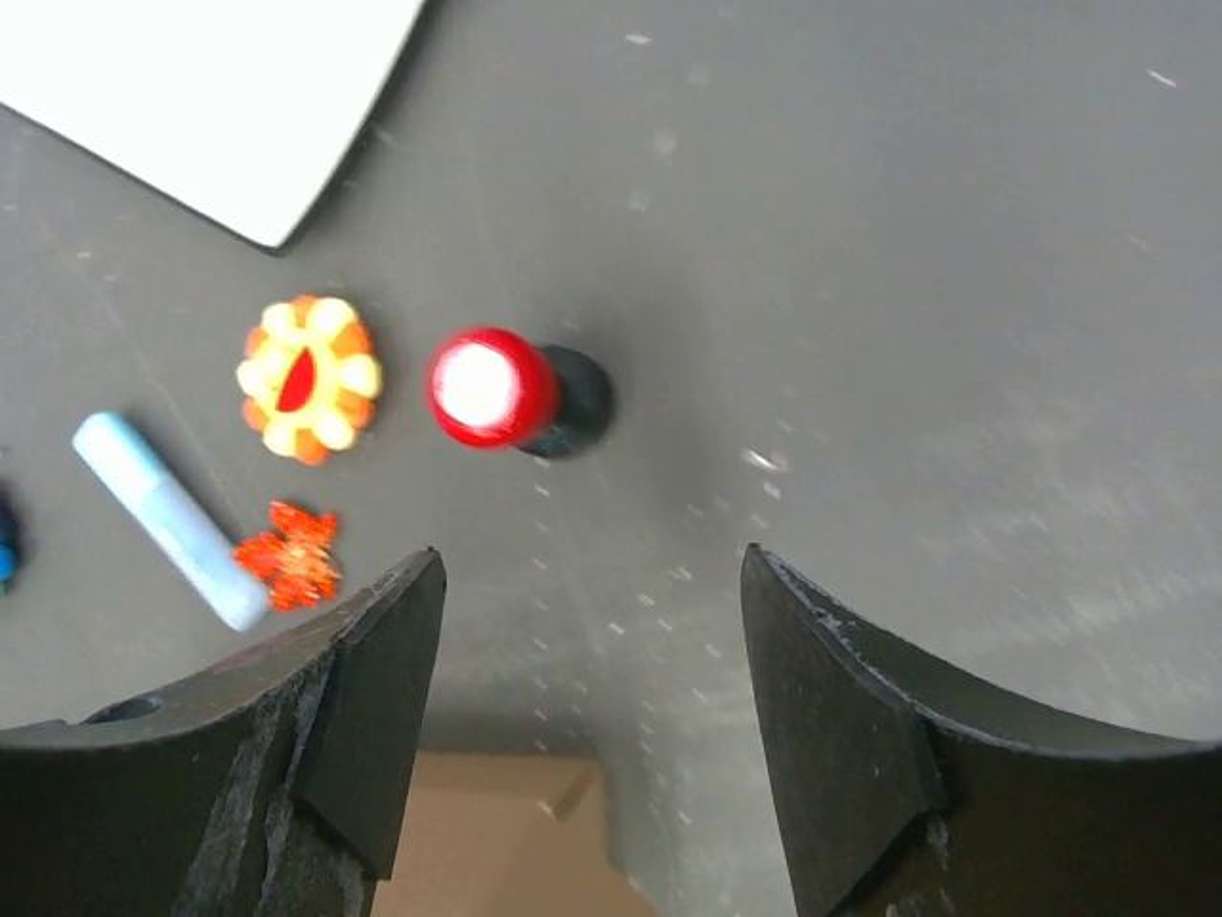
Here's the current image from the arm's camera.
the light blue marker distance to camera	32.4 cm.
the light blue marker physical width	2.2 cm.
